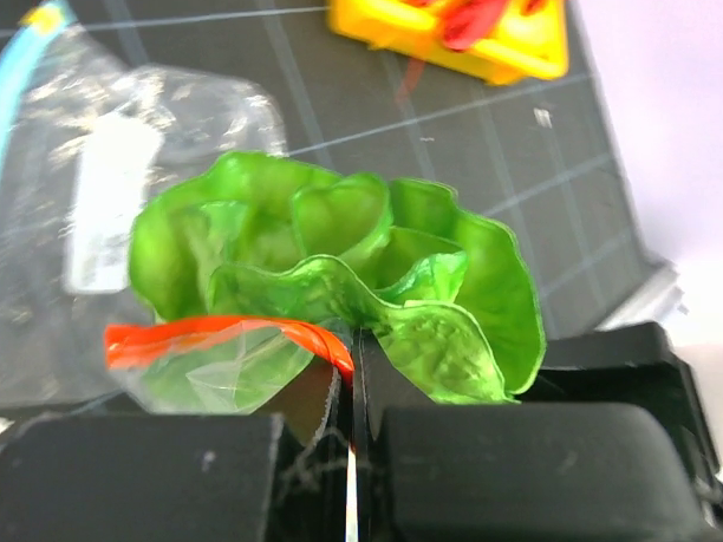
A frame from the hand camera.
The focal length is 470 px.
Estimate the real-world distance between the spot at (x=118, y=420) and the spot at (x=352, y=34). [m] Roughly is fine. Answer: roughly 0.41 meters
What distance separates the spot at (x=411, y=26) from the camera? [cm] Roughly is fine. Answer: roughly 36 centimeters
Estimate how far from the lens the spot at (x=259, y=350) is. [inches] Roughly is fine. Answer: roughly 5 inches
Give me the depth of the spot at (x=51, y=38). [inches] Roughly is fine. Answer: roughly 11 inches
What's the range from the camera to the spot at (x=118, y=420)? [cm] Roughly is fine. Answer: roughly 3 centimeters
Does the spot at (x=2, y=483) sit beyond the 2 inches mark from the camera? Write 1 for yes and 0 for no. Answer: 0
